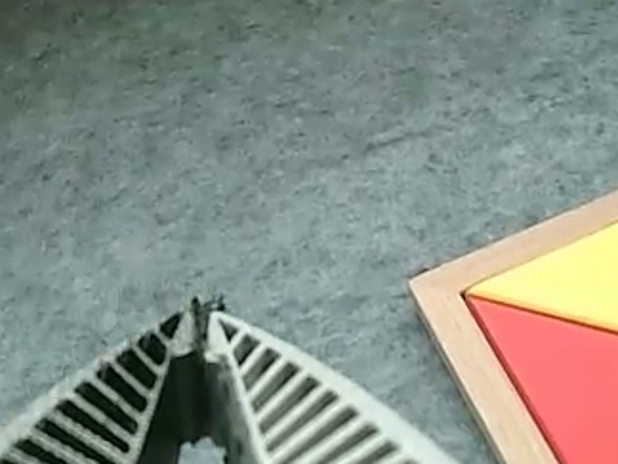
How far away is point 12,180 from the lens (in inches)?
11.80

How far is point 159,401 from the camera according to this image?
0.11 meters

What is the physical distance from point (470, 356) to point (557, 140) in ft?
0.26

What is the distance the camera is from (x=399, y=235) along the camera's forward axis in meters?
0.24

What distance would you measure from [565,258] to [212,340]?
12.2 cm

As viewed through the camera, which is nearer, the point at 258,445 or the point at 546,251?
the point at 258,445

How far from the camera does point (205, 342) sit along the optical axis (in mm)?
123

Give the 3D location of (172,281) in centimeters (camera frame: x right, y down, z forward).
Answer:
(-4.0, 1.5, 25.3)

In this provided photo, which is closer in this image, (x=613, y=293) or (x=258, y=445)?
(x=258, y=445)

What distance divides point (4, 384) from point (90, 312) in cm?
3.1

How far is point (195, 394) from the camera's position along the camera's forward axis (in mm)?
122

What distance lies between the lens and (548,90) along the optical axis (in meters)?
0.26

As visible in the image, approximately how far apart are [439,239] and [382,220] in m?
0.02

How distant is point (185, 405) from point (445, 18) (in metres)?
0.21

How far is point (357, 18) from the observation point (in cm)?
30.7

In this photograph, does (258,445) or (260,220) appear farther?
(260,220)

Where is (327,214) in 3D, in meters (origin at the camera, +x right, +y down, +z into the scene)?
(0.005, -0.005, 0.255)

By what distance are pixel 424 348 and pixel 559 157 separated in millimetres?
70

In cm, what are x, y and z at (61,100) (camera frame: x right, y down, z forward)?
(-9.4, -5.0, 32.1)

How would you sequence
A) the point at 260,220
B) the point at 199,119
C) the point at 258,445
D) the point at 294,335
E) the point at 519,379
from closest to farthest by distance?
the point at 258,445
the point at 519,379
the point at 294,335
the point at 260,220
the point at 199,119

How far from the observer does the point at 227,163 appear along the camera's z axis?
0.28 metres

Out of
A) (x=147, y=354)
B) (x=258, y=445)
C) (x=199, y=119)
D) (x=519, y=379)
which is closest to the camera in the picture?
(x=258, y=445)

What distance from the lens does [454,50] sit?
0.934 ft
